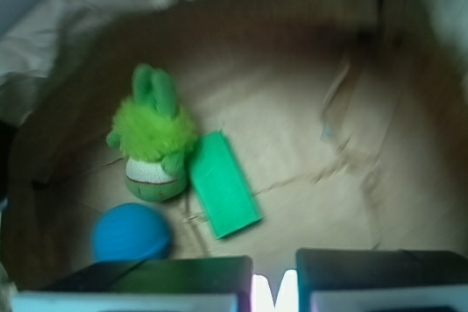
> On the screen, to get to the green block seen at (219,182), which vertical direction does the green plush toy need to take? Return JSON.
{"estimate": "down"}
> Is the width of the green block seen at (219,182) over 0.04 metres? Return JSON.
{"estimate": false}
